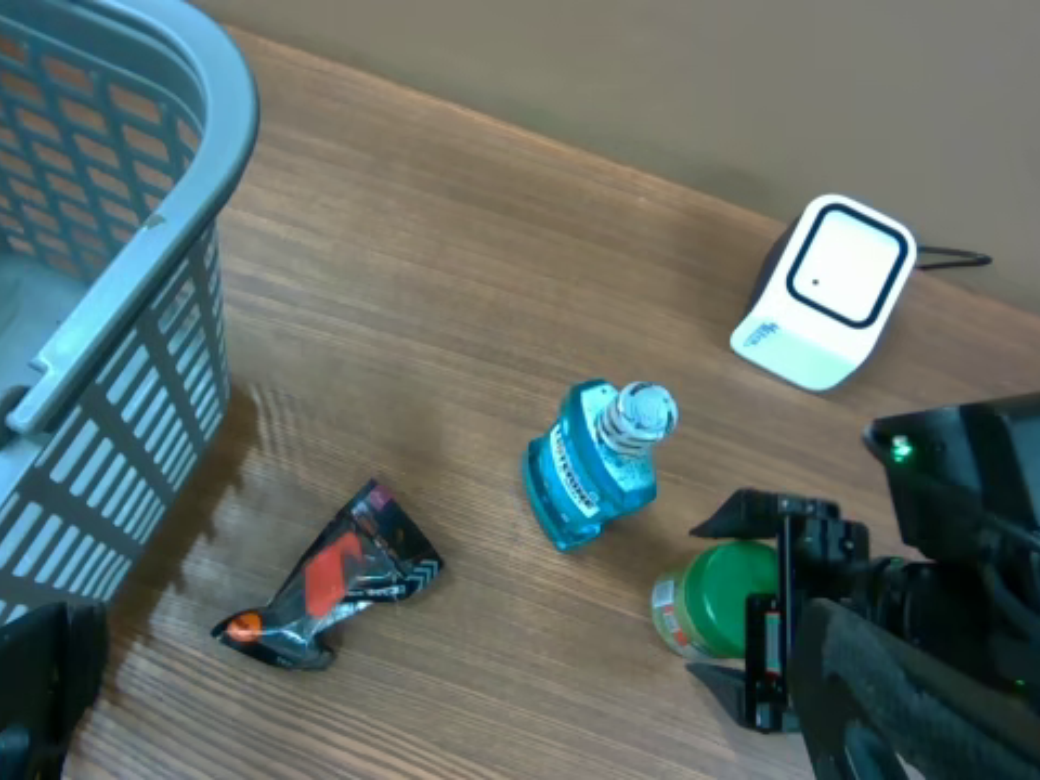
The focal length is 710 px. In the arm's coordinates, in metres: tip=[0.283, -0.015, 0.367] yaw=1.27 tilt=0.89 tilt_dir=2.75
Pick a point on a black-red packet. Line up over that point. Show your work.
Black-red packet: at (369, 562)
Spot straight below the gripper: (368, 696)
Error right in the picture ≈ -0.005 m
Error up in the picture ≈ 0.079 m
Picture right, in the arm's axes = (cos(yaw), sin(yaw)) = (cos(1.27), sin(1.27)) = (0.296, 0.955)
Picture up, in the arm's axes = (-sin(yaw), cos(yaw)) = (-0.955, 0.296)
Move = error right · picture right + error up · picture up = -0.005 · (0.296, 0.955) + 0.079 · (-0.955, 0.296) = (-0.077, 0.019) m
New position = tip + move = (0.283, -0.015) + (-0.077, 0.019) = (0.206, 0.004) m
Length of the move = √((-0.077)² + 0.019²) = 0.079 m
Already lined up (within 0.02 m)? 0.079 ≥ 0.02, so no
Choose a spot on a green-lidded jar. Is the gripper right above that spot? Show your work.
Green-lidded jar: at (703, 592)
Spot straight below the gripper: (368, 696)
Error right in the picture ≈ 0.189 m
Error up in the picture ≈ 0.056 m
Picture right, in the arm's axes = (cos(yaw), sin(yaw)) = (cos(1.27), sin(1.27)) = (0.296, 0.955)
Picture up, in the arm's axes = (-sin(yaw), cos(yaw)) = (-0.955, 0.296)
Move = error right · picture right + error up · picture up = 0.189 · (0.296, 0.955) + 0.056 · (-0.955, 0.296) = (0.002, 0.197) m
New position = tip + move = (0.283, -0.015) + (0.002, 0.197) = (0.285, 0.182) m
Length of the move = √(0.002² + 0.197²) = 0.197 m
Lined up (within 0.02 m)? 0.197 ≥ 0.02, so no
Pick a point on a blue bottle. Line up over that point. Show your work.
Blue bottle: at (592, 473)
Spot straight below the gripper: (368, 696)
Error right in the picture ≈ 0.114 m
Error up in the picture ≈ 0.112 m
Picture right, in the arm's axes = (cos(yaw), sin(yaw)) = (cos(1.27), sin(1.27)) = (0.296, 0.955)
Picture up, in the arm's axes = (-sin(yaw), cos(yaw)) = (-0.955, 0.296)
Move = error right · picture right + error up · picture up = 0.114 · (0.296, 0.955) + 0.112 · (-0.955, 0.296) = (-0.073, 0.142) m
New position = tip + move = (0.283, -0.015) + (-0.073, 0.142) = (0.210, 0.127) m
Length of the move = √((-0.073)² + 0.142²) = 0.160 m
Already lined up (within 0.02 m)? 0.160 ≥ 0.02, so no
